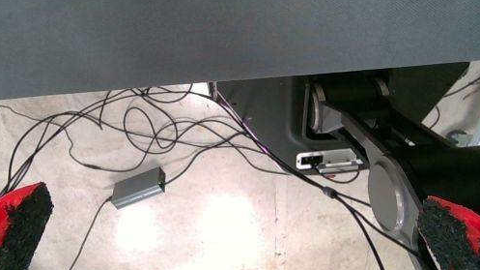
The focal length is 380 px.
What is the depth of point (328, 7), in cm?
20.8
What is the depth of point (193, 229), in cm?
174.5
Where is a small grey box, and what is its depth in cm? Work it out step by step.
Position in the image: (138, 188)
Edges: (110, 198), (164, 177)
Size in pixels = √((164 - 110)² + (198 - 177)²) = 58 px
True size ≈ 24.0 cm
Distance = focal length × true size / size in pixels = 380 × 24.0 / 58 = 157.2 cm
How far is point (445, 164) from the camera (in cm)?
51.7
